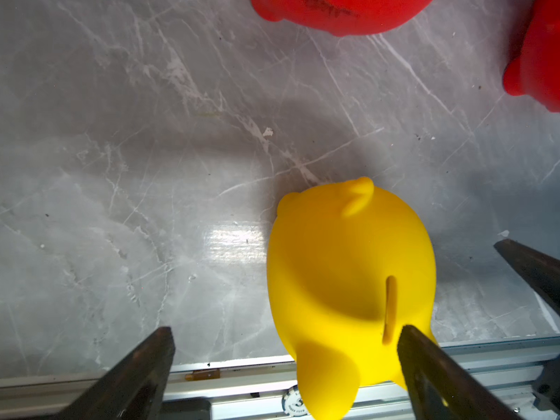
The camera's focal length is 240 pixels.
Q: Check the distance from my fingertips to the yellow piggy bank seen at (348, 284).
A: approx. 34 millimeters
